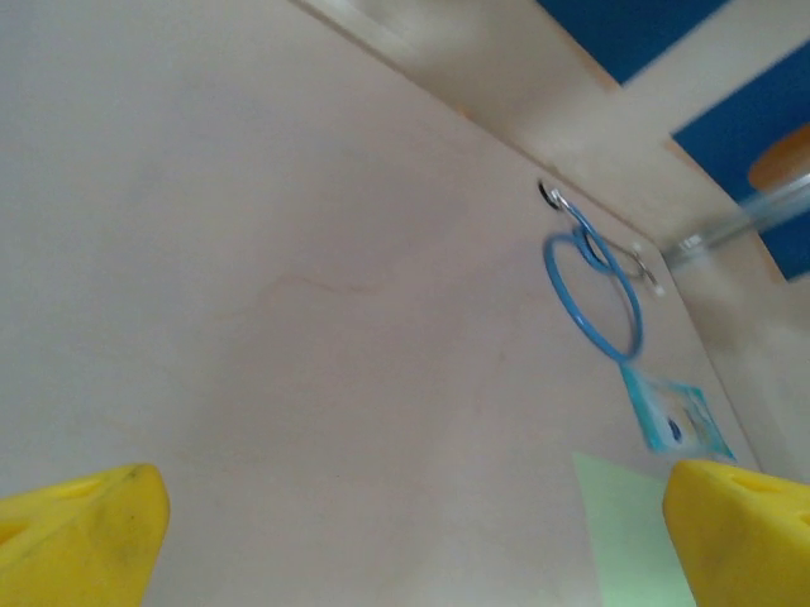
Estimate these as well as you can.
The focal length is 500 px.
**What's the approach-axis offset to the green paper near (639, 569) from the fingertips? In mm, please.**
183 mm.

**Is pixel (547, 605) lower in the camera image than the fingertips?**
Yes.

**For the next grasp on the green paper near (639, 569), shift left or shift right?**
Right.

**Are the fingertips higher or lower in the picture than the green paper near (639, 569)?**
Higher.

